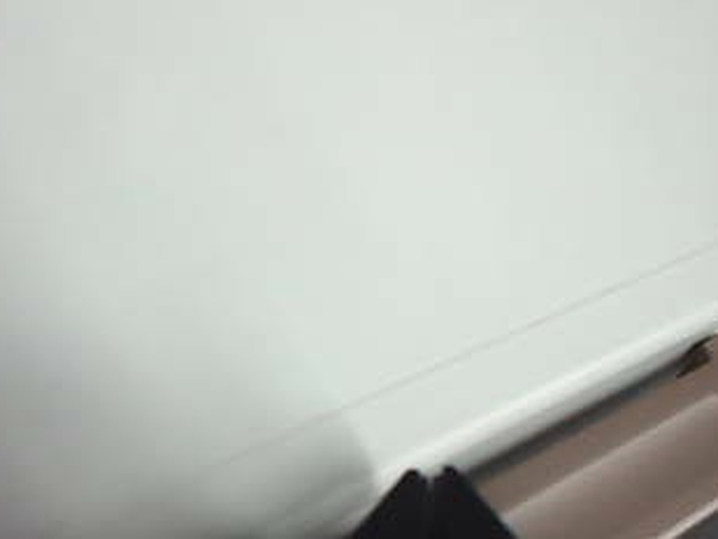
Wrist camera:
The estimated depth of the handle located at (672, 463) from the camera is 183 mm.
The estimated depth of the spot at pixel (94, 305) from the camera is 161 mm.
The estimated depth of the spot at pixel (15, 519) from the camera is 140 mm.
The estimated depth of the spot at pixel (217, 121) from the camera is 189 mm.
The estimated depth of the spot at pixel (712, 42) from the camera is 245 mm.
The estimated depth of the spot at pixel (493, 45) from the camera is 223 mm.
